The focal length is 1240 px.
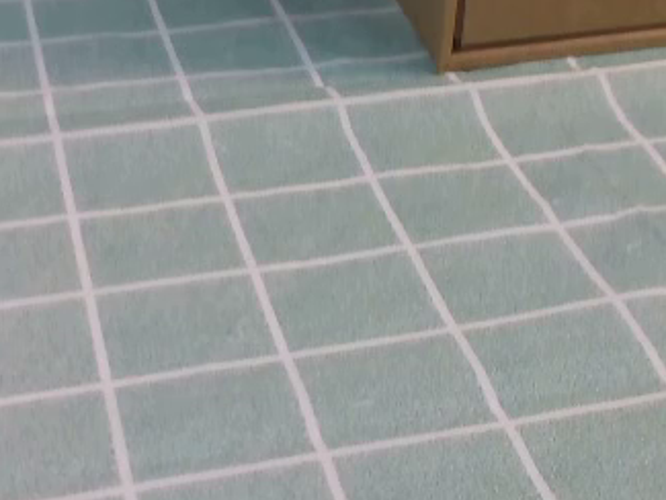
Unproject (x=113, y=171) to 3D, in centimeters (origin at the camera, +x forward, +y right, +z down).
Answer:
(40.6, -7.1, -2.6)

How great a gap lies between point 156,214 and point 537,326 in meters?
0.12

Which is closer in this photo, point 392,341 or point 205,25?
point 392,341

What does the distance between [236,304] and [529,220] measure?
99 mm

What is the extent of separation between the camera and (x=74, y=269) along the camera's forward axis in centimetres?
36.3

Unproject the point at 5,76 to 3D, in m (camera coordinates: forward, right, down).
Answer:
(0.454, -0.118, -0.062)

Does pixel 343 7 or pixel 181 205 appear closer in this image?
pixel 181 205

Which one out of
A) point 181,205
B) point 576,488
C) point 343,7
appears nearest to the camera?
point 576,488

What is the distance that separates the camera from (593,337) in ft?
1.13

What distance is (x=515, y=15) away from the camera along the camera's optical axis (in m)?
0.46

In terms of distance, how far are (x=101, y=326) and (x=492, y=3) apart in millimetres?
195

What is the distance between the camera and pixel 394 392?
0.32 m

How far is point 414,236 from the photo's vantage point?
1.253ft

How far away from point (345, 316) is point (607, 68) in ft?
0.58

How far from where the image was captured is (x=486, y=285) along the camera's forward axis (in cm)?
36.3

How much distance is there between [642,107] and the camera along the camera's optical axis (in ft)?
1.47

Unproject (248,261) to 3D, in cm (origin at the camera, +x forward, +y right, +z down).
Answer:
(36.9, -2.5, 0.3)

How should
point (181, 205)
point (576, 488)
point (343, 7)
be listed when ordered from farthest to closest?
1. point (343, 7)
2. point (181, 205)
3. point (576, 488)

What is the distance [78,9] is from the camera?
1.639ft

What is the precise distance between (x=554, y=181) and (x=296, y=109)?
9.4cm

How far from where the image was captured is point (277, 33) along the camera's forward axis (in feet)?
1.60

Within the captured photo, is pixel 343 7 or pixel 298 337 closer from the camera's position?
pixel 298 337

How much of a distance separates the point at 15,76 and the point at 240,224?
0.12 m
